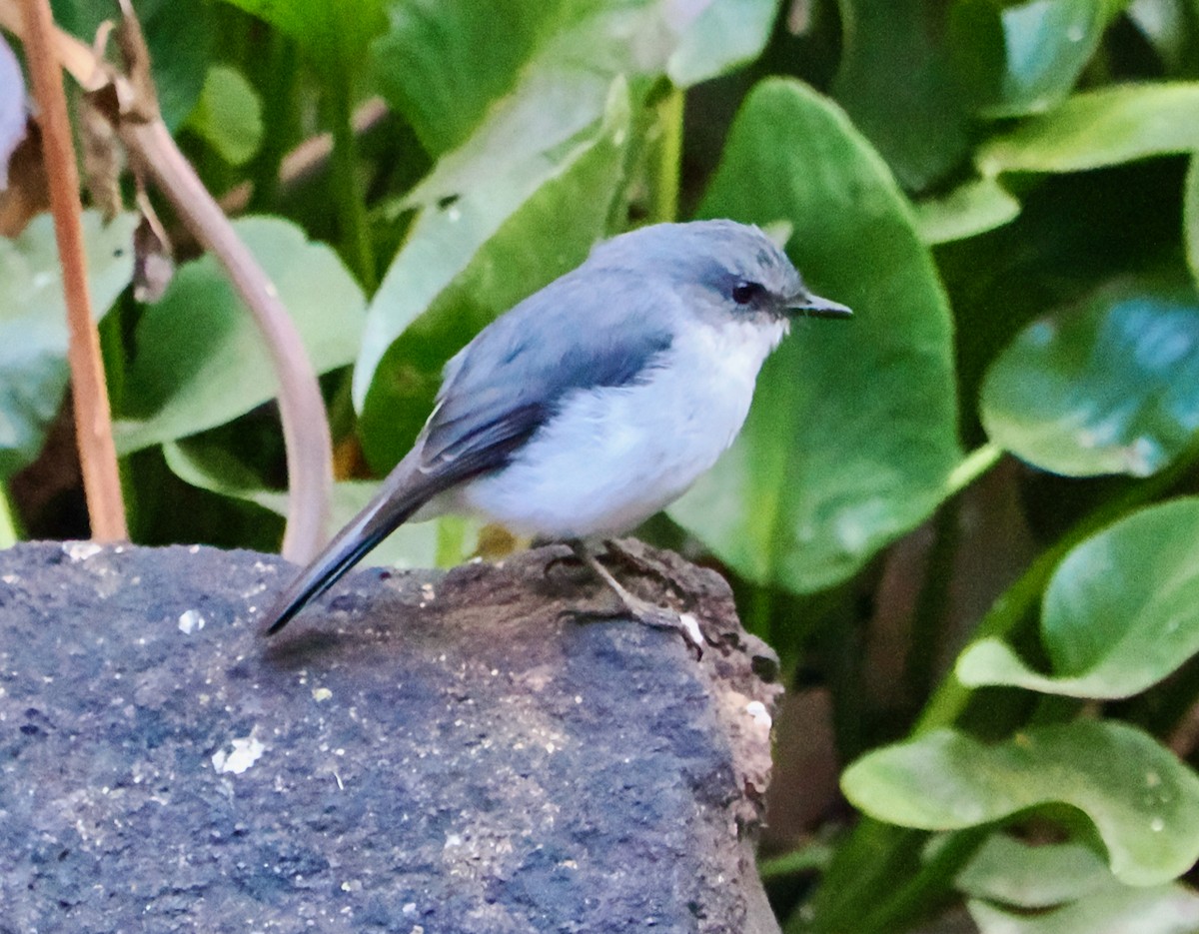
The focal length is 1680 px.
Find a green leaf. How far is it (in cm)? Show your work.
Location: (831, 376)
Edge pixels: (827, 102), (831, 584)
Span in the image = sqrt((831 - 827)^2 + (584 - 102)^2) = 482 px
Actual span: about 10.7 cm
Distance = focal length * actual span / span in the image = 1680 * 10.7 / 482 = 37.3 cm
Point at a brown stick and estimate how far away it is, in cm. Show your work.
Location: (270, 324)
Edge pixels: (158, 119), (324, 539)
Span in the image = sqrt((324 - 158)^2 + (539 - 119)^2) = 452 px
Actual span: about 9.9 cm
Distance = focal length * actual span / span in the image = 1680 * 9.9 / 452 = 36.8 cm
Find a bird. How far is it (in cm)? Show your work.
Location: (590, 402)
Edge pixels: (269, 632), (786, 258)
Span in the image = sqrt((786 - 269)^2 + (632 - 258)^2) = 638 px
Actual span: about 12.0 cm
Distance = focal length * actual span / span in the image = 1680 * 12.0 / 638 = 31.6 cm
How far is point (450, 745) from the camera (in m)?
0.290
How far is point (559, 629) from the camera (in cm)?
31.6
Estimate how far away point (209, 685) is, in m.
0.298
